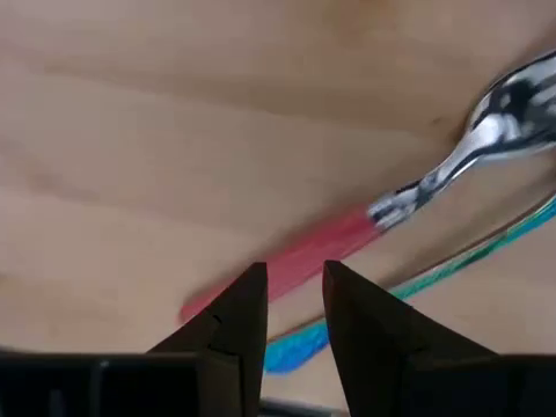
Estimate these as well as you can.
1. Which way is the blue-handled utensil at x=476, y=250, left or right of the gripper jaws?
Right.
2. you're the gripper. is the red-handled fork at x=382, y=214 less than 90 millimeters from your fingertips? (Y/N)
Y.
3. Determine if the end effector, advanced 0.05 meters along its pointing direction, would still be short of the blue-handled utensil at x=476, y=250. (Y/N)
N.
